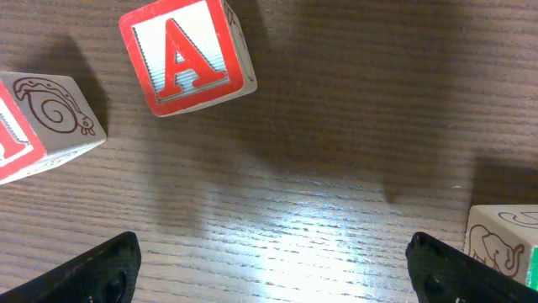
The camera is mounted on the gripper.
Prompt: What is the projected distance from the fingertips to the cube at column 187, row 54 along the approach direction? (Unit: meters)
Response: approx. 0.011 m

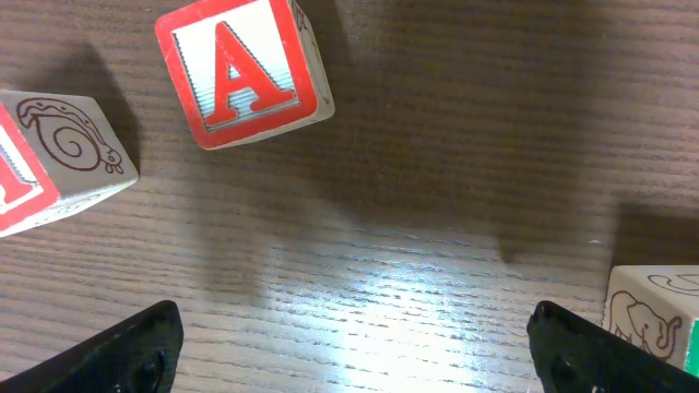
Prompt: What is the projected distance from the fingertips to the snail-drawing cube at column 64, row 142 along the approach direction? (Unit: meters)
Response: approx. 0.020 m

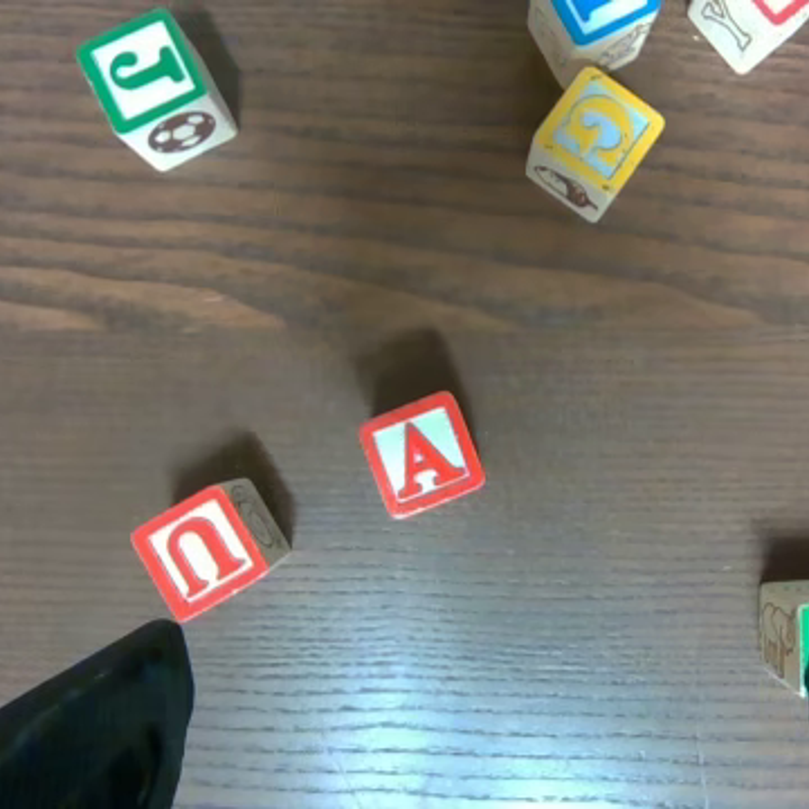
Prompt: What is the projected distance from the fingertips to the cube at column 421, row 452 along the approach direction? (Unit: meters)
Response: approx. 0.116 m

